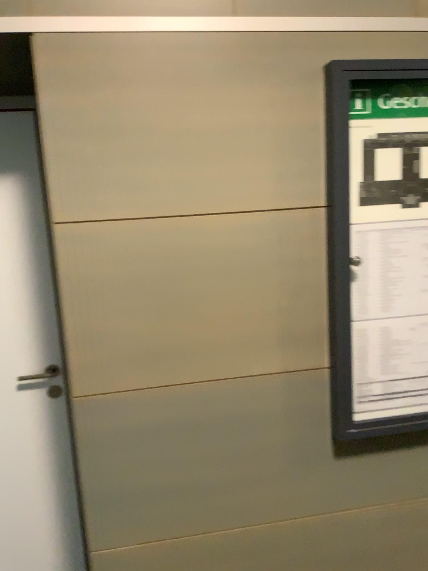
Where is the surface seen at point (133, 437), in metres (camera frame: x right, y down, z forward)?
(-0.24, 0.48, 1.44)

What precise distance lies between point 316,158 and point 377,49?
36 centimetres

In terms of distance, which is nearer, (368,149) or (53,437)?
(368,149)

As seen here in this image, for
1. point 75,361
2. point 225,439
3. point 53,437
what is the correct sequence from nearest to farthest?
point 75,361, point 225,439, point 53,437

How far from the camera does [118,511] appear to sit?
148 cm

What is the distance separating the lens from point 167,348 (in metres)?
1.42

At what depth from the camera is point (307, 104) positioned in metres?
1.38

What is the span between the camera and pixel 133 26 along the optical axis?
127 cm

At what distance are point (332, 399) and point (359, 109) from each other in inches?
34.5

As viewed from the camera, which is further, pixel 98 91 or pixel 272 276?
pixel 272 276

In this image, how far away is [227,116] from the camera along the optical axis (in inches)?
53.1

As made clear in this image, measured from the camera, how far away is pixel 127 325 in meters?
1.39

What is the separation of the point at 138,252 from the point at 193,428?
22.4 inches

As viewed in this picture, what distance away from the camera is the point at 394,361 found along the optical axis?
1.55 meters

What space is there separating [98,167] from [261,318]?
644mm

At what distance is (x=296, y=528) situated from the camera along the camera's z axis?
158 centimetres

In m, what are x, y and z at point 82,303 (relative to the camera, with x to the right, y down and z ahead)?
(-0.37, 0.07, 1.37)

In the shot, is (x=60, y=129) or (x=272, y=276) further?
(x=272, y=276)

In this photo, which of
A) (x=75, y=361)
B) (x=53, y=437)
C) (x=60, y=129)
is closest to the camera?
(x=60, y=129)

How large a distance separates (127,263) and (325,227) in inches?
23.3

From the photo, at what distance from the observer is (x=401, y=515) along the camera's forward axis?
1639mm

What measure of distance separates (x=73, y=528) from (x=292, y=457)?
106 centimetres

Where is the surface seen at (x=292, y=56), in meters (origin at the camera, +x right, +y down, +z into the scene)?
(0.22, -0.63, 1.35)
